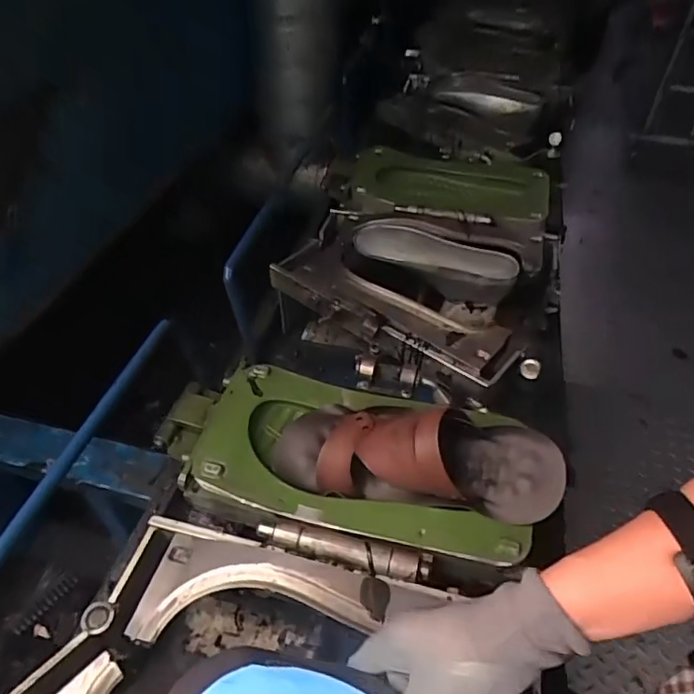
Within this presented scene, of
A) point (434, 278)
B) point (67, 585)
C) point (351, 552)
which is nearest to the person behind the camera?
point (351, 552)

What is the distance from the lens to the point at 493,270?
834 mm

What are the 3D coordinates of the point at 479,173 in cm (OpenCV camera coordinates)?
(26.0, -33.8, 107.4)

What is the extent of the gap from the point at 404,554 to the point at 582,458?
152.1 centimetres

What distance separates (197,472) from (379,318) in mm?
313

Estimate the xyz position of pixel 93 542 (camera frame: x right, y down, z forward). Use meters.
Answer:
(-0.590, 0.455, 1.280)

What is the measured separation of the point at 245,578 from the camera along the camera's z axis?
48.8 centimetres

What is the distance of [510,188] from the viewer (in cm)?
107.1

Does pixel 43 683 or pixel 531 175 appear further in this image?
pixel 531 175

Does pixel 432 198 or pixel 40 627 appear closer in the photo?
pixel 432 198

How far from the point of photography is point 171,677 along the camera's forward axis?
584mm

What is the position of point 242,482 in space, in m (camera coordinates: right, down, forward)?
(-0.105, 0.137, 0.556)

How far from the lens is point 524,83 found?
59.16 inches

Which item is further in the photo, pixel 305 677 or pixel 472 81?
pixel 472 81

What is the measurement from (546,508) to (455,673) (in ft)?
0.687

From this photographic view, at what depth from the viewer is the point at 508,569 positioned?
508 millimetres

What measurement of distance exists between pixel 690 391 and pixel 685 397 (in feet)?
0.096

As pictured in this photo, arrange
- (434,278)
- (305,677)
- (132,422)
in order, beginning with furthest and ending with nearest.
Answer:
(132,422) → (434,278) → (305,677)

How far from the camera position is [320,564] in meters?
0.495

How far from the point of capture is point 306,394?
0.644m

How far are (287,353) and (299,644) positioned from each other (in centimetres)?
46.5

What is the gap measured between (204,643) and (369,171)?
81.2 centimetres

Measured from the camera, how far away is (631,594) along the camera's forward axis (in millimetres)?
335
